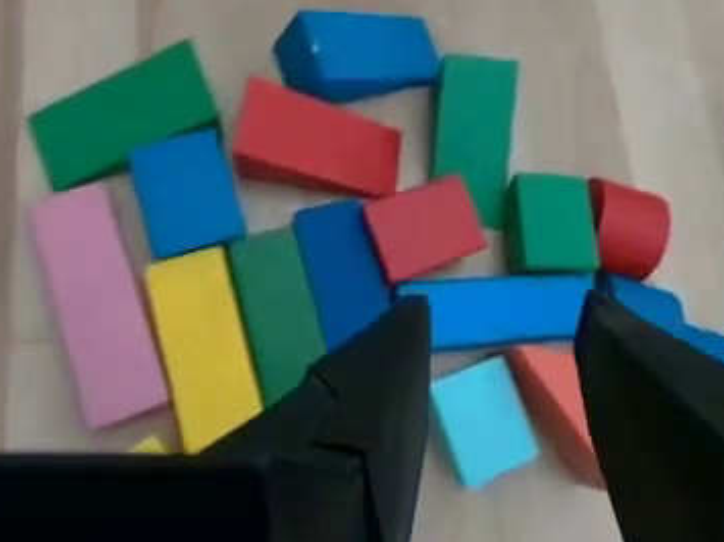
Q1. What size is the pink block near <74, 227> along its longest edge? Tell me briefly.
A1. Measured along its longest side, the pink block near <74, 227> is about 75 millimetres.

